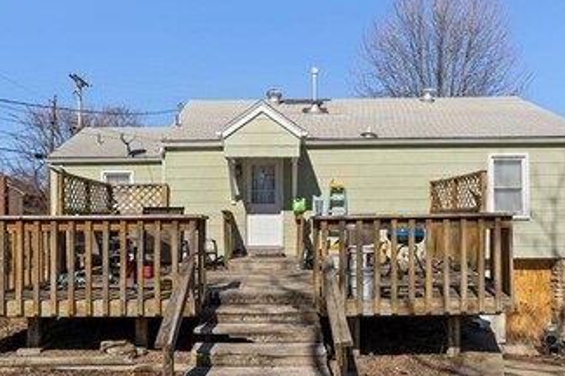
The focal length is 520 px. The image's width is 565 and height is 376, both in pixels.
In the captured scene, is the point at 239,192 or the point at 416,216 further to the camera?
the point at 239,192

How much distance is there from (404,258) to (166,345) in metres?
5.86

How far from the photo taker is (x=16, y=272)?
17.7 ft

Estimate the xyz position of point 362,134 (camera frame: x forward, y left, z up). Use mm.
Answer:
(10694, -1639, 1083)

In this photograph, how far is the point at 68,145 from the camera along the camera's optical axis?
12.2 meters

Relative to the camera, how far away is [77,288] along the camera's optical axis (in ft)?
19.5

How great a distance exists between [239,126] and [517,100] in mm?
7765

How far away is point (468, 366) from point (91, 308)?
13.1ft

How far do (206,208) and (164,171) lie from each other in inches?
44.6

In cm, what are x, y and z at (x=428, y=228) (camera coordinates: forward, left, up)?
(561, -157, -44)

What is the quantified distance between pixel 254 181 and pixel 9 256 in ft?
17.7

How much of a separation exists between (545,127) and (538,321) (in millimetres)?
4092

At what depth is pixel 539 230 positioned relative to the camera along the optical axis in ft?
35.0

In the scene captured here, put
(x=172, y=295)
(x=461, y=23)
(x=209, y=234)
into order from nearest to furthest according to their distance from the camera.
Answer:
(x=172, y=295)
(x=209, y=234)
(x=461, y=23)

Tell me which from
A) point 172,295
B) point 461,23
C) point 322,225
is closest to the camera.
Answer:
point 172,295

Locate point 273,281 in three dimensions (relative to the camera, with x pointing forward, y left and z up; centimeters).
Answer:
(669, 11, -120)

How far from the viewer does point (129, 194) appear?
31.9 feet

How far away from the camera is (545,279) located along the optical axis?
439 inches

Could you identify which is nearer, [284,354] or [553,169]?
[284,354]

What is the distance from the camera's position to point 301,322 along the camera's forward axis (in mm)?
5424

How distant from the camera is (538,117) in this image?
461 inches

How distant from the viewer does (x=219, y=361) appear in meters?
4.87

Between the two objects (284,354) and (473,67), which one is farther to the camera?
(473,67)
